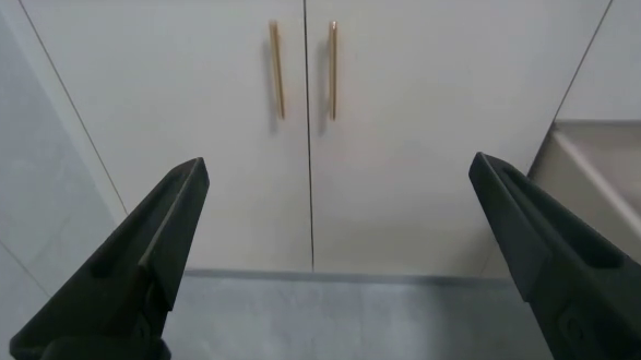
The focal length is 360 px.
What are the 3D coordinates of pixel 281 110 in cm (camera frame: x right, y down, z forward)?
(-6.4, -11.2, 57.1)

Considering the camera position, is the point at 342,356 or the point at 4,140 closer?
the point at 4,140

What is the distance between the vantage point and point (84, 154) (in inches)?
26.87

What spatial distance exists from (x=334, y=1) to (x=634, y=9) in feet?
1.334

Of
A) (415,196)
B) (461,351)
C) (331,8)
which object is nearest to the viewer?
(331,8)

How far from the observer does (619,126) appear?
1.969ft

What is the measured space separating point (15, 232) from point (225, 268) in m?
0.472

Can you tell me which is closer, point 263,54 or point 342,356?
point 263,54

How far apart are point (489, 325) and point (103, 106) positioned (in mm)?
1018

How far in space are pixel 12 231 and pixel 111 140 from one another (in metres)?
0.217

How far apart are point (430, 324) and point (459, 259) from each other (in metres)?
0.210

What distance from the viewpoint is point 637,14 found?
485mm

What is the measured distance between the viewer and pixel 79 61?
55.4cm

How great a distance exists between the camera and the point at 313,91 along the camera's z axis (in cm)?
57.5

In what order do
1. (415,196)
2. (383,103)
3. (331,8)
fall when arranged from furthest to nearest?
1. (415,196)
2. (383,103)
3. (331,8)

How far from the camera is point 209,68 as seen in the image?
1.818 ft

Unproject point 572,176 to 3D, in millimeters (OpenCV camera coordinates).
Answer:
(415, -6, 583)

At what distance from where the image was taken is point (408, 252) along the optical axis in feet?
2.793

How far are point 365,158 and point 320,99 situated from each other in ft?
0.484

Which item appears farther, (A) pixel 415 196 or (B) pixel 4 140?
(A) pixel 415 196

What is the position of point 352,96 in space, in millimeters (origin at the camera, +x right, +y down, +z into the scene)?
(50, -136, 579)

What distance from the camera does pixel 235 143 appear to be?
0.652 meters

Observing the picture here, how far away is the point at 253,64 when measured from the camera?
547mm
